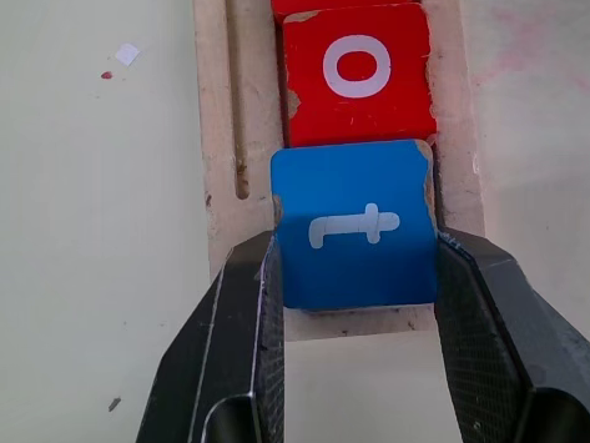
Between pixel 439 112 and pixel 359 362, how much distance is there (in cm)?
5.4

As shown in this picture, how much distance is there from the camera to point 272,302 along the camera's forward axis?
0.079m

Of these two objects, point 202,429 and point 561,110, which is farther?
point 561,110

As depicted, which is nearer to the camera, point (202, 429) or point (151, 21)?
point (202, 429)

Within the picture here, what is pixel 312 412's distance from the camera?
0.100 meters

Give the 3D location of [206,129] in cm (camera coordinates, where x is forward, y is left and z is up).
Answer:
(10.8, 1.9, 2.0)

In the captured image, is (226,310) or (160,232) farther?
(160,232)

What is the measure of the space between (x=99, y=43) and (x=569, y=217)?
0.376 feet

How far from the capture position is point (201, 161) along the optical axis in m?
0.112

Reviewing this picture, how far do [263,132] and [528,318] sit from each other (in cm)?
6.5

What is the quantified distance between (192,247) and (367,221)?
0.139ft

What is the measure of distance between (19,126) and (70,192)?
2.2 centimetres

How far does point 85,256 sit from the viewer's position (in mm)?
114

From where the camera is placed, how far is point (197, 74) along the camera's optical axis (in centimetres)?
10.9

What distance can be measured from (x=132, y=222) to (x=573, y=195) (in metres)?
0.097

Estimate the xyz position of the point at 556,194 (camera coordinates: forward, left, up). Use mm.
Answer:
(103, -56, 6)

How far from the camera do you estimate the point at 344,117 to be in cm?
9.7

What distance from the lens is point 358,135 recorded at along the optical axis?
96 millimetres

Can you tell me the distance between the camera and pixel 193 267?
0.110 m

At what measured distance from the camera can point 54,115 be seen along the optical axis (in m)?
0.118

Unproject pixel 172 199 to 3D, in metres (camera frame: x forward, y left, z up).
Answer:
(0.112, 0.028, 0.005)
